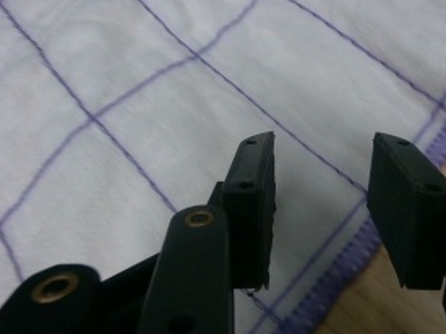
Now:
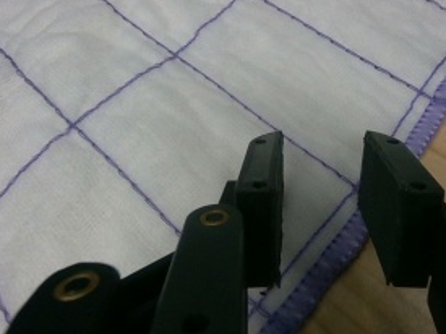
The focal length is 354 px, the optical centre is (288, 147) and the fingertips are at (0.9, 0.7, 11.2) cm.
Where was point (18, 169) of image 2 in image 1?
[42, 162]
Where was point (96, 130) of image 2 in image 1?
[117, 125]
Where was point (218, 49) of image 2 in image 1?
[238, 50]
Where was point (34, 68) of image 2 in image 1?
[60, 59]
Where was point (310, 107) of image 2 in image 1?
[327, 114]
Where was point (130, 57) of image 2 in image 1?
[152, 53]
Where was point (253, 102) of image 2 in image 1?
[271, 107]
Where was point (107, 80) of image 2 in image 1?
[129, 74]
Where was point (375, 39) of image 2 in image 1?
[399, 41]
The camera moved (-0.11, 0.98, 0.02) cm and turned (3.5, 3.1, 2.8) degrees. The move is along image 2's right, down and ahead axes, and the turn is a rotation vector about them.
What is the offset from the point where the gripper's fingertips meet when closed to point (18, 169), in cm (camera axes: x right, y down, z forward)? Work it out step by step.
Same point in image 1: (42, 162)
Lens distortion: small
Without the rotation = (42, 162) rotated by (-3.5, -3.1, -2.8) degrees = (13, 198)
Disparity in y = 198 - 169 = 29 px
Pixels from centre = 198 - 147 = 51 px
Depth = (focal length * move down - pixels from centre * move ahead) / disparity = (354 * 0.98 - 51 * 0.02) / 29 = (346.92 - 1.02) / 29 = 345.9 / 29 = 11.9 cm
Right of the camera = (x - centre x) * depth / focal length = (18 - 288) * 11.9 / 354 = -9.1 cm
Down from the camera = (y - centre y) * depth / focal length = (169 - 147) * 11.9 / 354 = 0.7 cm
From the fingertips = (right, down, depth) - fingertips = (-9.1, 0.7, 11.9) - (0.9, 0.7, 11.2) = (-10.0, 0.0, 0.7) cm
Between the fingers? no
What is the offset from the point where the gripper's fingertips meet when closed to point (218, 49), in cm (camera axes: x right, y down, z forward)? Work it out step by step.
Same point in image 1: (238, 50)
Lens distortion: small
Without the rotation = (238, 50) rotated by (-3.5, -3.1, -2.8) degrees = (215, 75)
Disparity in y = 75 - 49 = 26 px
Pixels from centre = 75 - 147 = -72 px
Depth = (focal length * move down - pixels from centre * move ahead) / disparity = (354 * 0.98 - (-72) * 0.02) / 26 = (346.92 - (-1.44)) / 26 = 348.36 / 26 = 13.4 cm
Right of the camera = (x - centre x) * depth / focal length = (218 - 288) * 13.4 / 354 = -2.6 cm
Down from the camera = (y - centre y) * depth / focal length = (49 - 147) * 13.4 / 354 = -3.7 cm
From the fingertips = (right, down, depth) - fingertips = (-2.6, -3.7, 13.4) - (0.9, 0.7, 11.2) = (-3.5, -4.4, 2.2) cm
Between the fingers? no
